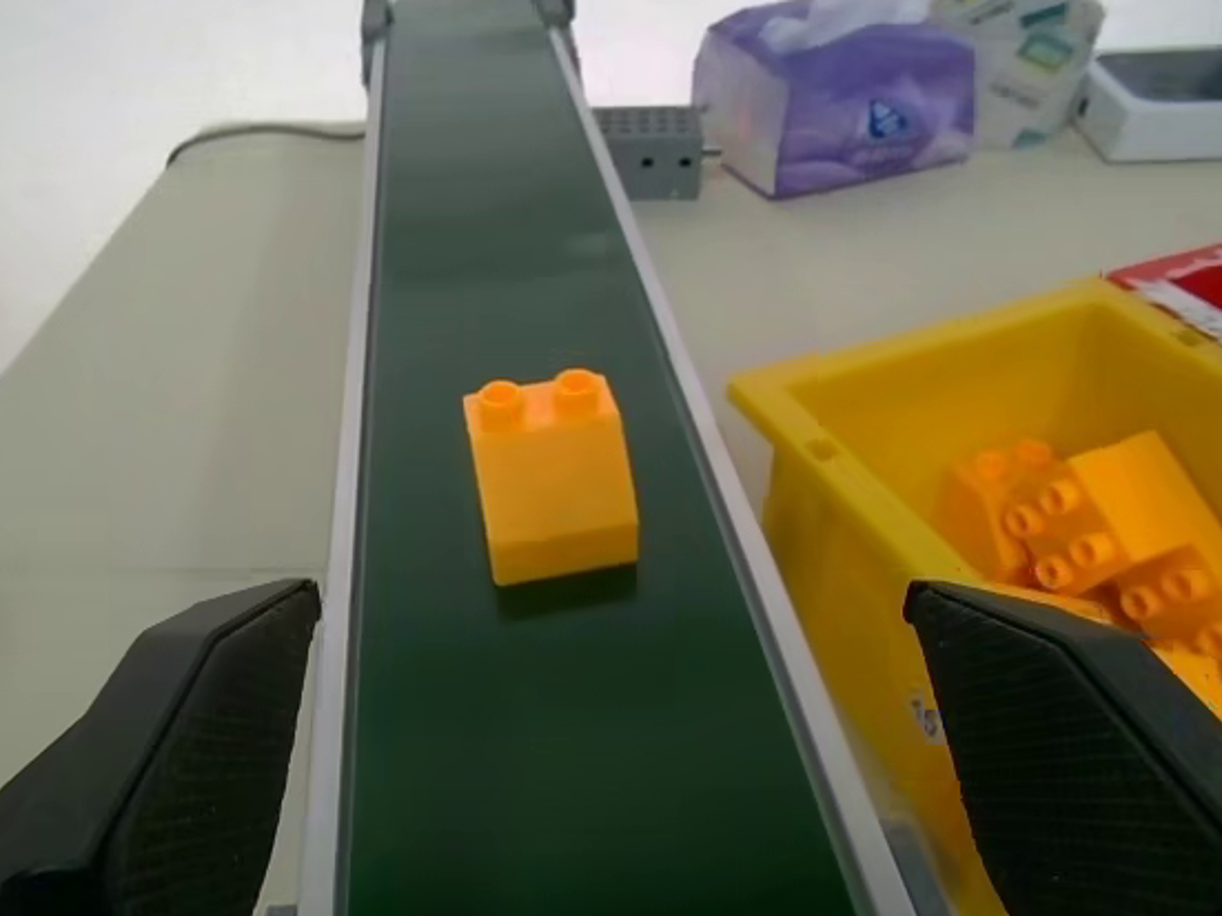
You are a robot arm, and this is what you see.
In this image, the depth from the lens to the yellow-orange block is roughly 0.172 metres.
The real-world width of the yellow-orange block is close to 0.030 metres.
